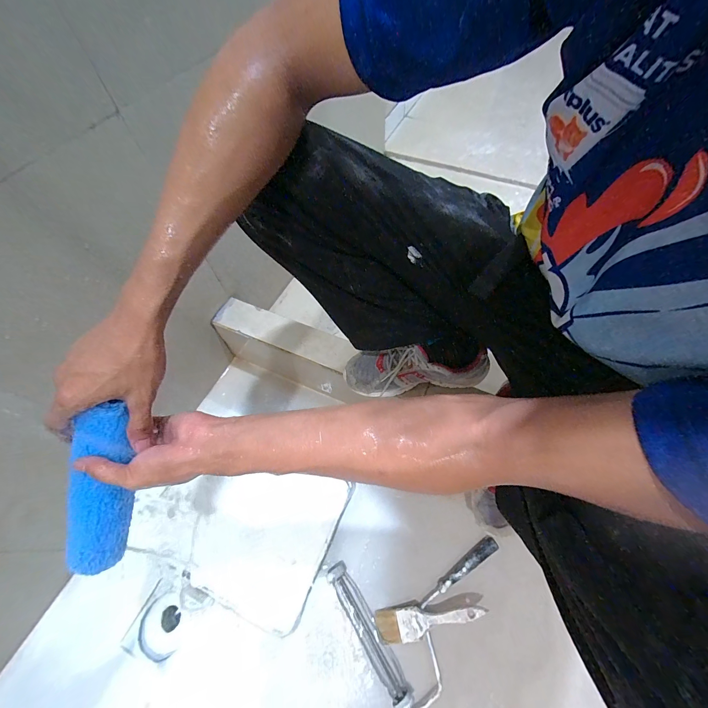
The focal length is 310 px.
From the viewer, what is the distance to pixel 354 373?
0.638m

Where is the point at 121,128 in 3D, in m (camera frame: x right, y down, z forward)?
(-0.329, -0.318, 0.444)

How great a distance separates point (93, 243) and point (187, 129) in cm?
33.0

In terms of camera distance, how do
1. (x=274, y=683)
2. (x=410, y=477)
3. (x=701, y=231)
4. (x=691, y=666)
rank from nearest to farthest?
(x=691, y=666), (x=701, y=231), (x=410, y=477), (x=274, y=683)

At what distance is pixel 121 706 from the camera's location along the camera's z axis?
1.797ft

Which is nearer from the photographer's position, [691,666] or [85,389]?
[691,666]

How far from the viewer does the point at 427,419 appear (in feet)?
0.952

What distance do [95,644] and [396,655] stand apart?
561mm

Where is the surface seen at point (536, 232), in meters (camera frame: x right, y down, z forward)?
(0.211, -0.141, 0.364)

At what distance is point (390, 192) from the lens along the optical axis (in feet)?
1.256

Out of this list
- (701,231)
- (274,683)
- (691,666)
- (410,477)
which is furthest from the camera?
(274,683)

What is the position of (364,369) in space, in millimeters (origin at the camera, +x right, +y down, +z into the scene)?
(22, 31, 636)

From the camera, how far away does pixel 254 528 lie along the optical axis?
0.629 meters

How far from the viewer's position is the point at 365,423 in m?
0.297

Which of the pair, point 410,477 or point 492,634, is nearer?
point 410,477

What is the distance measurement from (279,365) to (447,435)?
0.647 meters

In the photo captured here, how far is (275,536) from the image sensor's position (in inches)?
24.63

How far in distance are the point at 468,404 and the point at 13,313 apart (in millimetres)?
574

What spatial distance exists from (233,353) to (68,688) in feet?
2.285

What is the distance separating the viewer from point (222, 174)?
0.930ft

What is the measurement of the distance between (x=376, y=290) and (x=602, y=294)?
28.3 cm

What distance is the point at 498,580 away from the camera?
0.619m

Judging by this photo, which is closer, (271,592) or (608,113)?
(608,113)
